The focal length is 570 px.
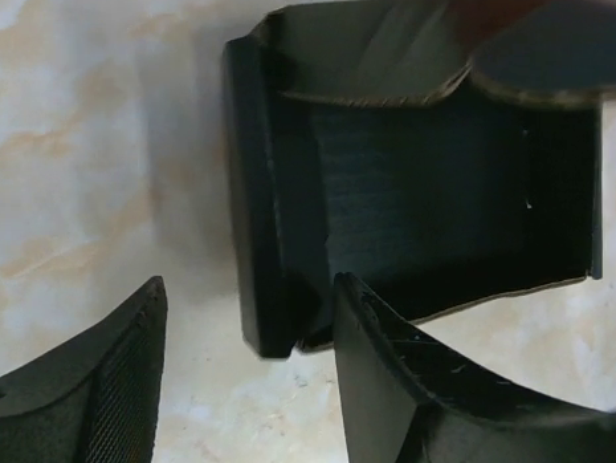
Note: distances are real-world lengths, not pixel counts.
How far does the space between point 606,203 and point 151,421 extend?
0.724ft

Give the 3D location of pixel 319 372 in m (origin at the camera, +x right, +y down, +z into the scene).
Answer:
(0.004, 0.049, 0.202)

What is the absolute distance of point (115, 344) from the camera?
94mm

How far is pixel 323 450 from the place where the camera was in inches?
8.23

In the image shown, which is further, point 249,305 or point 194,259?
point 194,259

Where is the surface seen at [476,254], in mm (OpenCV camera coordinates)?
(61, 8, 216)

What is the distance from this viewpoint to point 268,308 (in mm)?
148

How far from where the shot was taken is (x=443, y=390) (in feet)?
0.267

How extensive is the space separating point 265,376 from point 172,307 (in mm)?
42

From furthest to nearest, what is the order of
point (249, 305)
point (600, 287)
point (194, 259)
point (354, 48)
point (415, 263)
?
point (600, 287), point (415, 263), point (194, 259), point (249, 305), point (354, 48)

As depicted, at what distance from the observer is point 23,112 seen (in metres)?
0.143

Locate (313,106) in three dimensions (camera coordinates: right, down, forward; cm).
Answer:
(0.1, -3.9, 18.0)

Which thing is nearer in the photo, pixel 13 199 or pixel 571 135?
pixel 13 199

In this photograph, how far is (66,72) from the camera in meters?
0.147

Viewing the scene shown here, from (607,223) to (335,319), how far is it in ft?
0.570

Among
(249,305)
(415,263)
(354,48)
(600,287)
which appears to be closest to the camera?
(354,48)

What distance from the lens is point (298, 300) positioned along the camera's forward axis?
15.4 centimetres

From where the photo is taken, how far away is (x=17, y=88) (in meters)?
0.142

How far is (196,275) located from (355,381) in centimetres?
7.4

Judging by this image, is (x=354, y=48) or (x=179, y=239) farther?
(x=179, y=239)

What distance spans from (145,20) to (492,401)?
13.1cm

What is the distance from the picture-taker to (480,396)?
0.080 metres

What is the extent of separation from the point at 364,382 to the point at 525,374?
0.170 meters
